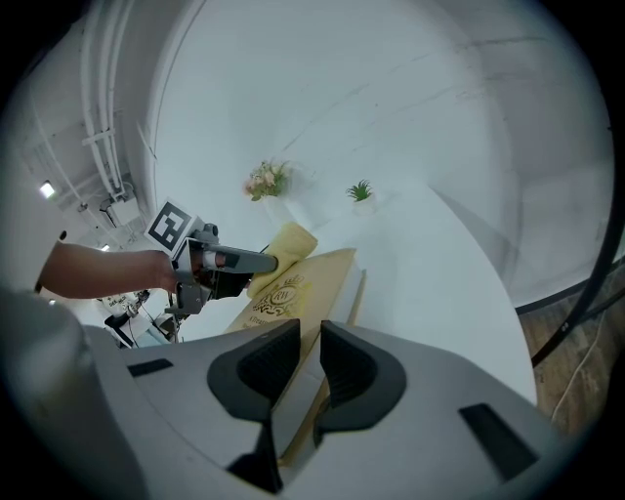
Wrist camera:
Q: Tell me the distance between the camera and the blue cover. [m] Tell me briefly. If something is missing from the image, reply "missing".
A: missing
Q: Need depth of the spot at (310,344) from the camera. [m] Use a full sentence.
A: The camera sees the spot at (310,344) at a depth of 0.089 m.
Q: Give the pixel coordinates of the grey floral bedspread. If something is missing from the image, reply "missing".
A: missing
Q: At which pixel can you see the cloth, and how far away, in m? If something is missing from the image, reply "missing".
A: (287,244), 0.233 m
